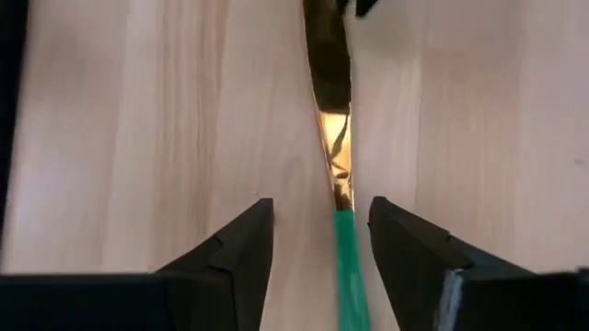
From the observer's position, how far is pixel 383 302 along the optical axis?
143mm

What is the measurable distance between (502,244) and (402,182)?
0.188 feet

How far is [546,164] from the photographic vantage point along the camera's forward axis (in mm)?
150

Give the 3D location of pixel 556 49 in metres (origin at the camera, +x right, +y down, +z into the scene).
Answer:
(0.135, -0.060, 0.154)

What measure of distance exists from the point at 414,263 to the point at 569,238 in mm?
129

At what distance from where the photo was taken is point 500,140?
15.0 cm

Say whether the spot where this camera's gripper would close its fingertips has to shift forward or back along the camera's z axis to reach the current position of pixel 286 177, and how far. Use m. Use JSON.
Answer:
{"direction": "forward", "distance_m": 0.037}

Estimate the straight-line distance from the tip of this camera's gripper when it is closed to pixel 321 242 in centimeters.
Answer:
4.0

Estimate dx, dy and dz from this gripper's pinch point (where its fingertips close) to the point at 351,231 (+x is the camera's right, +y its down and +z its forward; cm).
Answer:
(1.7, 1.2, 3.1)

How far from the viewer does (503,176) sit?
0.149 metres

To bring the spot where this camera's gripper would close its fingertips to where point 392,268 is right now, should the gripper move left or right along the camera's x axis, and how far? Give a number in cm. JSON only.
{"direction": "right", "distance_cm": 1.8}

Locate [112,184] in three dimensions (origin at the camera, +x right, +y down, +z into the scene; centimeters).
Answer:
(-8.6, 0.9, 14.3)

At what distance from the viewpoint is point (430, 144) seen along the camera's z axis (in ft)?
0.488

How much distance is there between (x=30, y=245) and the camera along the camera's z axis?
5.53 inches

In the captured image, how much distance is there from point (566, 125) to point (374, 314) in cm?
13.5

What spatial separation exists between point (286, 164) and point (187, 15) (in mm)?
89

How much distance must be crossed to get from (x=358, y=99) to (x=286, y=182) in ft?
0.177

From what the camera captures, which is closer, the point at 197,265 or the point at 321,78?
the point at 197,265

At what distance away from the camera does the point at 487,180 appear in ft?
0.487

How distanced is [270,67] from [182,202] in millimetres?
78

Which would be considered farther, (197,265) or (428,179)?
(428,179)

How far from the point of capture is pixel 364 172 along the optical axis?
0.147 meters

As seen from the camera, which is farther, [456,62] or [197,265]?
[456,62]

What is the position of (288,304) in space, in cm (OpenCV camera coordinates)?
(-0.2, 6.6, 14.2)

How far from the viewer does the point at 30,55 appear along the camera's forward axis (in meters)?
0.147
